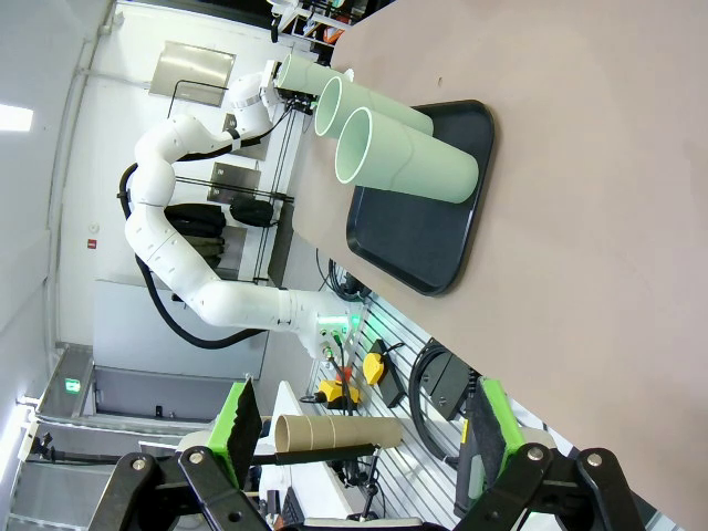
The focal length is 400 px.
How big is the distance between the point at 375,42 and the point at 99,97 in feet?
13.253

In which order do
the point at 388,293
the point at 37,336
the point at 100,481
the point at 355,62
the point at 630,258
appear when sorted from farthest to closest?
1. the point at 37,336
2. the point at 100,481
3. the point at 355,62
4. the point at 388,293
5. the point at 630,258

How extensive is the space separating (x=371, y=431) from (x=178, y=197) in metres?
3.868

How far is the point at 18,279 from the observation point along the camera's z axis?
9.010 feet

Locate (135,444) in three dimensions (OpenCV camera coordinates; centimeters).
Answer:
(-197.2, 150.2, 302.3)

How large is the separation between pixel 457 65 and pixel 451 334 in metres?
0.385

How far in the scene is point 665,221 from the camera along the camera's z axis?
0.832ft

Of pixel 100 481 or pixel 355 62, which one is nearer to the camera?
pixel 355 62

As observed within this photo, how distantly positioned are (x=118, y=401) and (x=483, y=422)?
563.1 centimetres

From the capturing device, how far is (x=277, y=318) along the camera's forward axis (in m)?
0.963

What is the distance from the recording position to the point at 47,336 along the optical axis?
3.622 m

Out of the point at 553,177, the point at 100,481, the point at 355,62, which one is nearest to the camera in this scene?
the point at 553,177

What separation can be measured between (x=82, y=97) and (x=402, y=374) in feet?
14.580

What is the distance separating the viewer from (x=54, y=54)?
2.424 metres

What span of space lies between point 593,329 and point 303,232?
0.813 metres

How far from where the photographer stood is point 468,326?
456 millimetres

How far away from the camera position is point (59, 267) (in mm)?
3754

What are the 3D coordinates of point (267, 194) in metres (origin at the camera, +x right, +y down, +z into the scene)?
(-0.955, -0.911, 4.259)

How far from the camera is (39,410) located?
281.5 cm

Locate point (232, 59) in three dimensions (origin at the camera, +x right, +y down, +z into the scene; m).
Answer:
(-1.305, -2.344, 3.734)

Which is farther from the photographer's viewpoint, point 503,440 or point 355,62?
point 355,62

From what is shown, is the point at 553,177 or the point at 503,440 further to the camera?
the point at 553,177

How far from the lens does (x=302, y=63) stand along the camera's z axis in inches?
32.65
